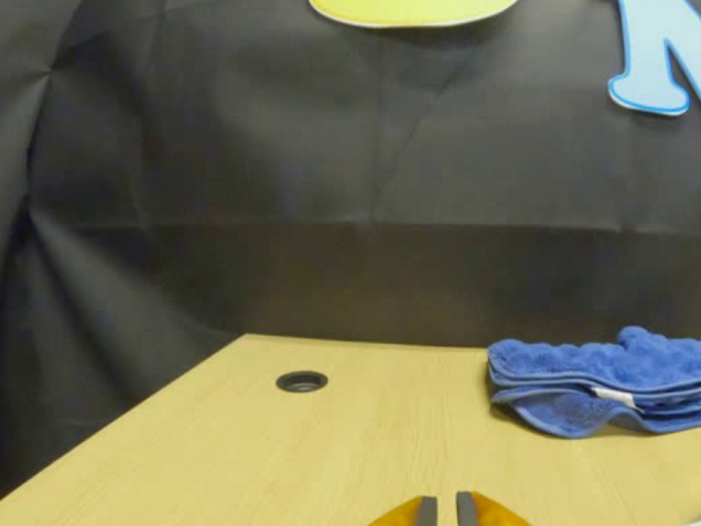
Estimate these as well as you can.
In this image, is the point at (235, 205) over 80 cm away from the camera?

No.

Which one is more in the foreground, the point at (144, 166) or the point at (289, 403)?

The point at (289, 403).

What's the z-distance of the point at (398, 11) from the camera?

Approx. 47.6 cm.

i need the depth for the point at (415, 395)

Approx. 42.0 cm.

